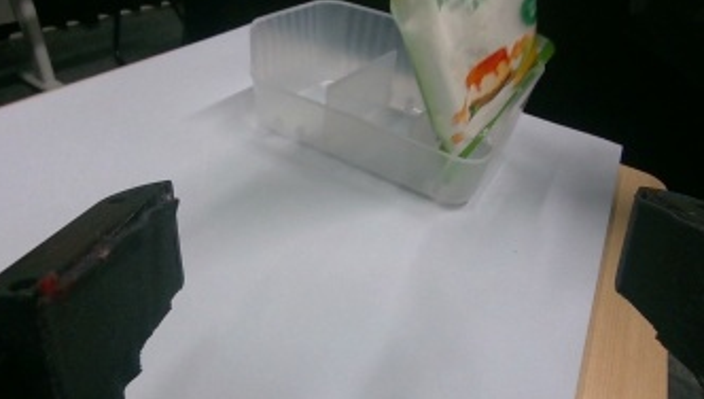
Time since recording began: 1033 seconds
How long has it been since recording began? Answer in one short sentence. It has been 1033 seconds since recording began.
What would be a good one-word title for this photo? Tabletop
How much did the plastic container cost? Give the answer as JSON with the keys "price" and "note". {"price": null, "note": "The photo can't show what the container cost."}
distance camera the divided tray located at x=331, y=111 37.6 centimetres
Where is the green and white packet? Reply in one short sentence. It is standing in the clear plastic container.
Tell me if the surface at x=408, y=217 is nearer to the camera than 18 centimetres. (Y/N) N
